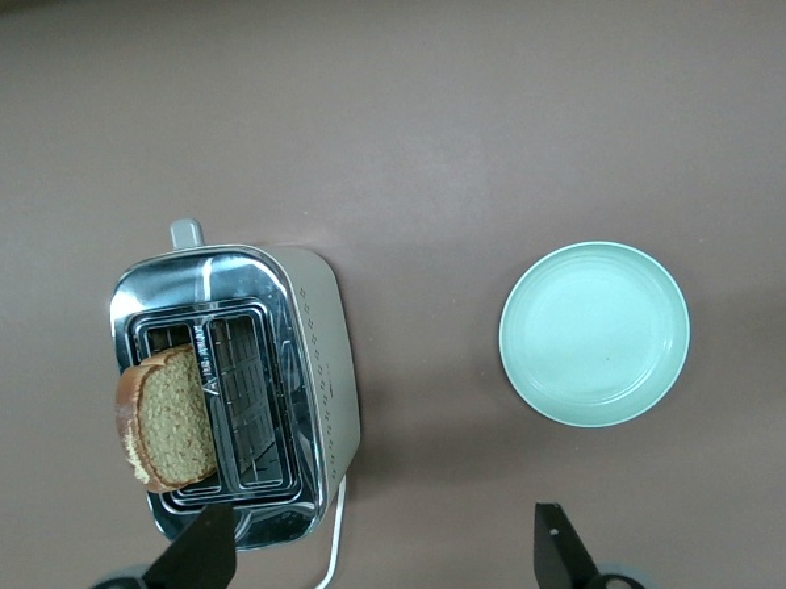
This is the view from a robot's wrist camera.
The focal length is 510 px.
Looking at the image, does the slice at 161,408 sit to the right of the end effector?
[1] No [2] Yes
1
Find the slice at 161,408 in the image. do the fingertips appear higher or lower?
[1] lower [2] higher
1
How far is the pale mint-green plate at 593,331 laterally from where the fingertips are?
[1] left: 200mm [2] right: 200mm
2
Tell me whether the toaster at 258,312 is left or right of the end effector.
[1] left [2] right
1
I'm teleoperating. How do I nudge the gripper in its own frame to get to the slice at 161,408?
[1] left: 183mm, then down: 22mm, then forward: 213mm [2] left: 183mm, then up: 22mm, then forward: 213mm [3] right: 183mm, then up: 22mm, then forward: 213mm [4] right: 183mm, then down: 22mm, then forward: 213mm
1
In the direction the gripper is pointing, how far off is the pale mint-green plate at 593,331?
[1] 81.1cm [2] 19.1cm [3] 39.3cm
3
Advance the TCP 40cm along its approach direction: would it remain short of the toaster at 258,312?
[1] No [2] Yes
1
